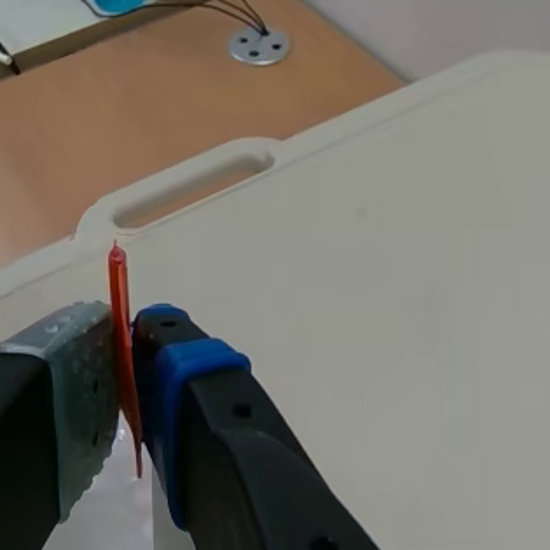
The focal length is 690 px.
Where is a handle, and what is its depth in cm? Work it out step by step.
Pixel: (133, 203)
Opposite edges: (77, 232), (278, 144)
Apparent span = sqrt((278 - 77)^2 + (232 - 144)^2) = 219 px
True span ≈ 13.2 cm
Depth = focal length * true span / apparent span = 690 * 13.2 / 219 = 41.6 cm
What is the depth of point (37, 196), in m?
0.712
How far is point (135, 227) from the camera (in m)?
0.393
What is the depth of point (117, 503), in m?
0.297
